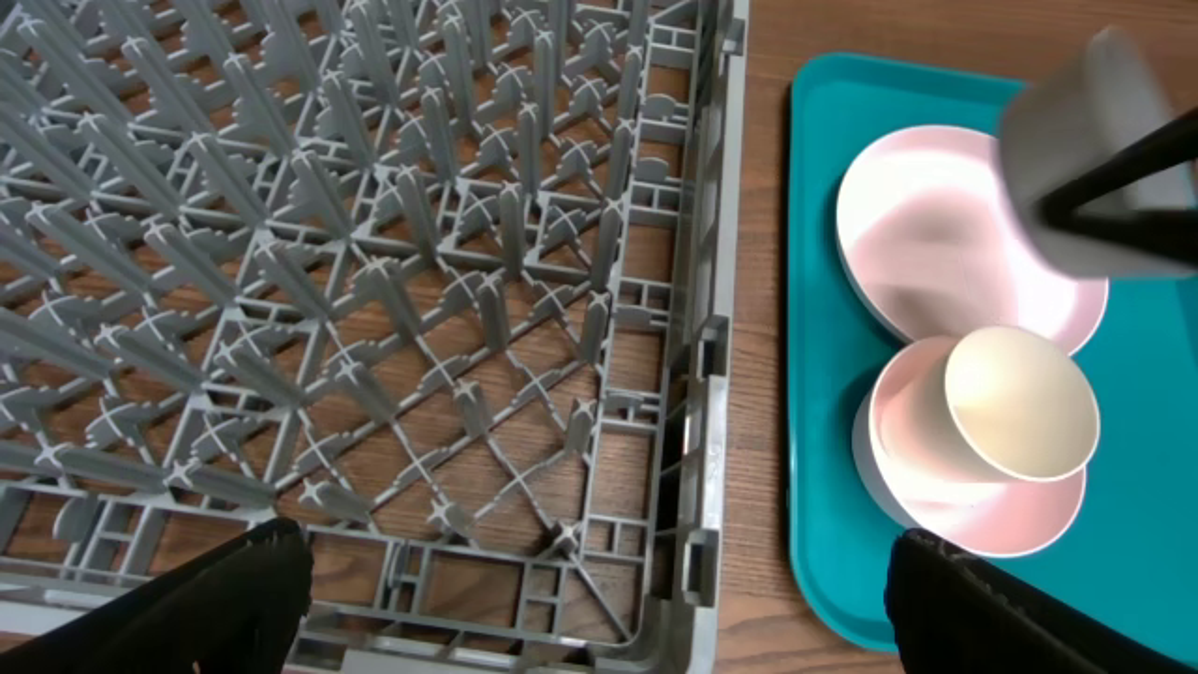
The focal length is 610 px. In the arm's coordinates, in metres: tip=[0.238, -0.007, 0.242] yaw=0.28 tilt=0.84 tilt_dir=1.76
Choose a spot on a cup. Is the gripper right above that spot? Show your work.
Cup: at (993, 418)
Where the gripper would land: (549, 573)
Offset right in the image ≈ 0.208 m
Offset up in the image ≈ 0.070 m
Image right, in the arm's axes = (cos(yaw), sin(yaw)) = (cos(0.28), sin(0.28)) = (0.961, 0.276)
Image up, in the arm's axes = (-sin(yaw), cos(yaw)) = (-0.276, 0.961)
Move = offset right × image right + offset up × image up = 0.208 × (0.961, 0.276) + 0.070 × (-0.276, 0.961) = (0.181, 0.125) m
New position = tip + move = (0.238, -0.007) + (0.181, 0.125) = (0.419, 0.118) m
Length of the move = √(0.181² + 0.125²) = 0.220 m
Lined up (within 0.02 m)? 0.220 ≥ 0.02, so no
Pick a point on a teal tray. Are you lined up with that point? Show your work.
Teal tray: at (1116, 570)
Where the gripper would land: (549, 573)
Offset right in the image ≈ 0.332 m
Offset up in the image ≈ 0.004 m
Image right, in the arm's axes = (cos(yaw), sin(yaw)) = (cos(0.28), sin(0.28)) = (0.961, 0.276)
Image up, in the arm's axes = (-sin(yaw), cos(yaw)) = (-0.276, 0.961)
Move = offset right × image right + offset up × image up = 0.332 × (0.961, 0.276) + 0.004 × (-0.276, 0.961) = (0.318, 0.095) m
New position = tip + move = (0.238, -0.007) + (0.318, 0.095) = (0.556, 0.088) m
Length of the move = √(0.318² + 0.095²) = 0.332 m
Lined up (within 0.02 m)? 0.332 ≥ 0.02, so no
